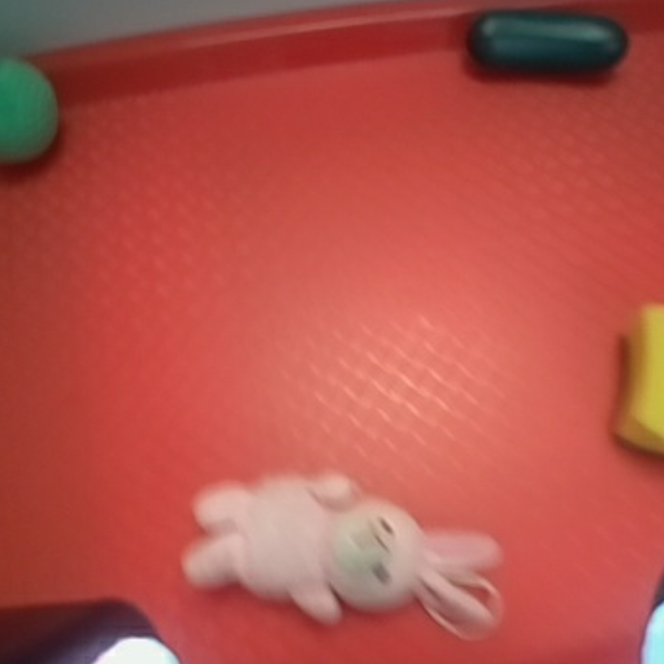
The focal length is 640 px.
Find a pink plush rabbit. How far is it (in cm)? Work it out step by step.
Location: (310, 543)
Edge pixels: (200, 523), (480, 576)
Apparent span = sqrt((480 - 200)**2 + (576 - 523)**2) = 285 px
True span ~ 10.9 cm
Distance = focal length * true span / apparent span = 640 * 10.9 / 285 = 24.5 cm
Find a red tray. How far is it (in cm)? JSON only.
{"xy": [306, 245], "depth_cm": 27.1}
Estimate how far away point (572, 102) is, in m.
0.29
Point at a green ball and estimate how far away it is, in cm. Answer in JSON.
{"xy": [2, 102], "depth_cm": 24.7}
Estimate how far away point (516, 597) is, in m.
0.25
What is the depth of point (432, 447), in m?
0.26
